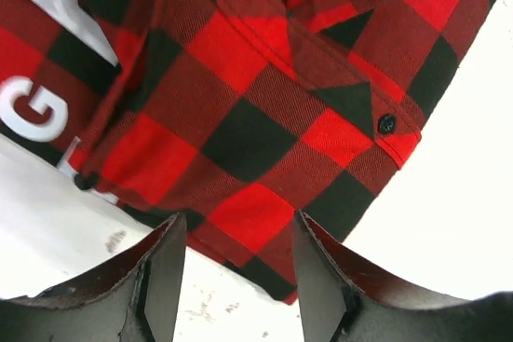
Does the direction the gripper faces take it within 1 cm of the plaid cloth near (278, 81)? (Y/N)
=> N.
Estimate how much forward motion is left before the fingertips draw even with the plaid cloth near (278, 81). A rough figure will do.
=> 8 cm.
